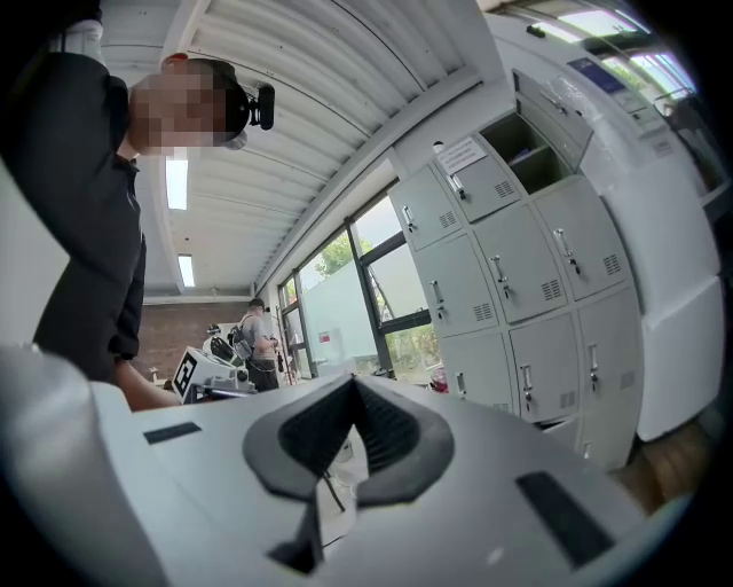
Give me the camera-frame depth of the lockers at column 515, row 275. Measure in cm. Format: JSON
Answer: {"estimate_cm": 54.6}
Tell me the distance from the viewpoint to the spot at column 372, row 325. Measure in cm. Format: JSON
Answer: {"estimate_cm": 194.4}
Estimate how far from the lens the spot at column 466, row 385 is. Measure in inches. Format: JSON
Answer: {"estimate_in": 26.6}
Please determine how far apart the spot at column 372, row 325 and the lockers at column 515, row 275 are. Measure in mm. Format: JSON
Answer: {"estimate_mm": 1542}
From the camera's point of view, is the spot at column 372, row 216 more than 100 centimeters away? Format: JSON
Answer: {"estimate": true}
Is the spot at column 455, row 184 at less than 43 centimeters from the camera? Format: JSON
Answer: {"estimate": false}
